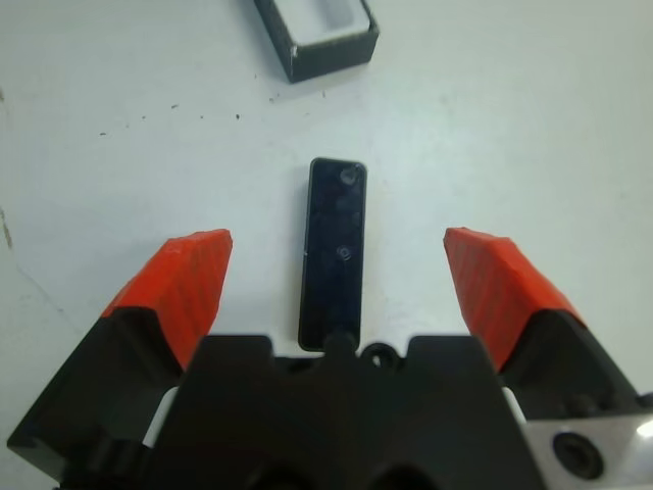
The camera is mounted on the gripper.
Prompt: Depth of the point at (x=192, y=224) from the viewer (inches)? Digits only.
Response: 5.7

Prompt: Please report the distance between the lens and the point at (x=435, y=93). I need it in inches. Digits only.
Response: 6.8

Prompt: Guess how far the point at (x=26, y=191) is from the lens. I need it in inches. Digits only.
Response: 5.4

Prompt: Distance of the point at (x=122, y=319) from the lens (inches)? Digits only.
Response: 2.7

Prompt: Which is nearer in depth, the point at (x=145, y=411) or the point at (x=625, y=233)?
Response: point at (x=145, y=411)

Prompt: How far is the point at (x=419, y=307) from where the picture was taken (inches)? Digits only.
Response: 6.1

